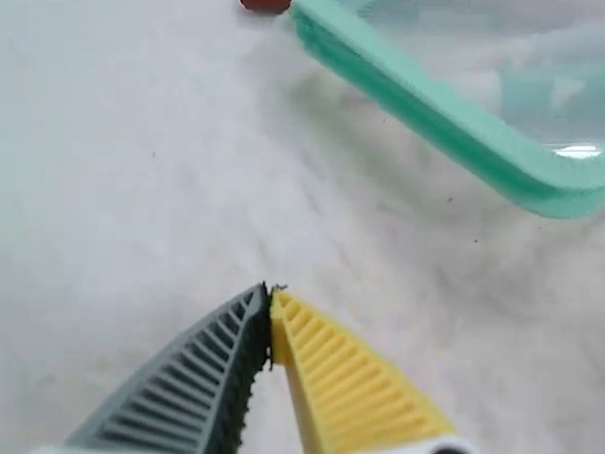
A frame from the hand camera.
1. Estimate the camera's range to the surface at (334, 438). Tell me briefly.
Depth: 8.3 centimetres.
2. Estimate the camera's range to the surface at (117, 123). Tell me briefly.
Depth: 22.0 centimetres.
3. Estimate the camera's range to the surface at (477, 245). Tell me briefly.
Depth: 17.2 centimetres.
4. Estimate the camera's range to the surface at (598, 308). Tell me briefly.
Depth: 15.9 centimetres.
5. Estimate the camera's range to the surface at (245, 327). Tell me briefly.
Depth: 11.2 centimetres.
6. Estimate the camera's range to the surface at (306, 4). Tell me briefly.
Depth: 16.9 centimetres.
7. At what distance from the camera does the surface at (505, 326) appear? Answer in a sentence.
That's 16.1 centimetres.
